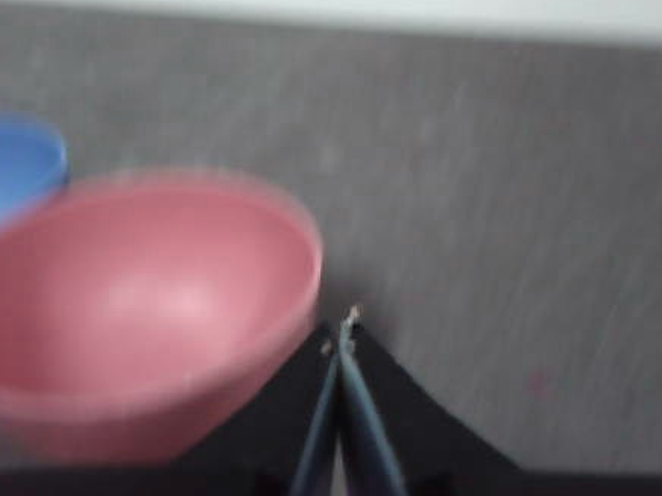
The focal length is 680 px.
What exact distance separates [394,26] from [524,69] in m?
0.185

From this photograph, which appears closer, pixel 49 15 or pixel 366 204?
pixel 366 204

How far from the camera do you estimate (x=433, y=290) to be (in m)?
0.375

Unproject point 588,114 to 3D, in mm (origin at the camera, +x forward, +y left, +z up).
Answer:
(555, -211, 110)

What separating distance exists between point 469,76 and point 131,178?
0.329 m

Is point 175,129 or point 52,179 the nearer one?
point 52,179

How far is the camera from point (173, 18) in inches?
31.54

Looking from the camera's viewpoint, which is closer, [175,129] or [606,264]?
[606,264]

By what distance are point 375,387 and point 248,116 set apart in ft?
1.600

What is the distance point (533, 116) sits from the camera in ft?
1.818

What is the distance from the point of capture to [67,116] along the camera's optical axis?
572 millimetres

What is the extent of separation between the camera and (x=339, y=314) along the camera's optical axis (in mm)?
363

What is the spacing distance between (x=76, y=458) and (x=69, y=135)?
0.371 metres

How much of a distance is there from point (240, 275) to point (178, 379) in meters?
0.056

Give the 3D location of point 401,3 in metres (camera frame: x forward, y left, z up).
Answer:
(0.753, -0.079, 0.275)

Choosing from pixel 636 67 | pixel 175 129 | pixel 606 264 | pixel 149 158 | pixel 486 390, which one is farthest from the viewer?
pixel 636 67

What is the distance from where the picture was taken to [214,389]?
0.227m

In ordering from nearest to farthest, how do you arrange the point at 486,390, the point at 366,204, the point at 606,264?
the point at 486,390
the point at 606,264
the point at 366,204

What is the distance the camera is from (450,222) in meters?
0.430

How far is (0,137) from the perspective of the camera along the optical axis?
40.0 centimetres

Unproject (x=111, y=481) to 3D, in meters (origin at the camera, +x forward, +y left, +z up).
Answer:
(0.058, 0.018, -0.019)

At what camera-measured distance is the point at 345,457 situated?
0.122 m

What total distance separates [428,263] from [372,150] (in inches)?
5.70
